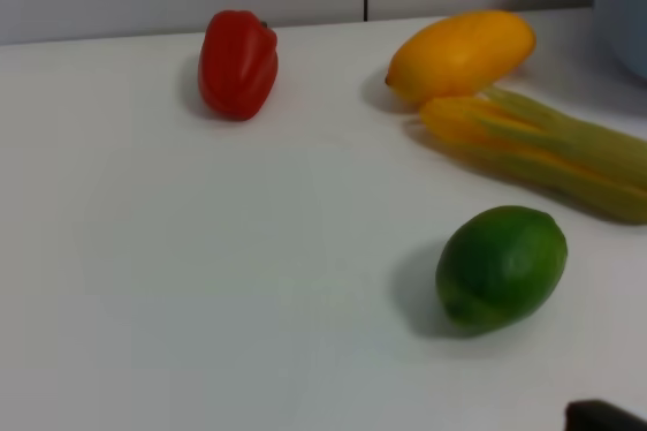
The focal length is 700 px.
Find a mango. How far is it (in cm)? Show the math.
Position in the image: (462, 54)
Edge pixels: (392, 89), (526, 22)
Apparent span = sqrt((526 - 392)^2 + (89 - 22)^2) = 150 px
True span: about 11.5 cm
Distance = focal length * true span / apparent span = 700 * 11.5 / 150 = 53.7 cm
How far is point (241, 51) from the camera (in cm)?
53.2
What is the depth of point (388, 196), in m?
0.503
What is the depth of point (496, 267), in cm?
38.7
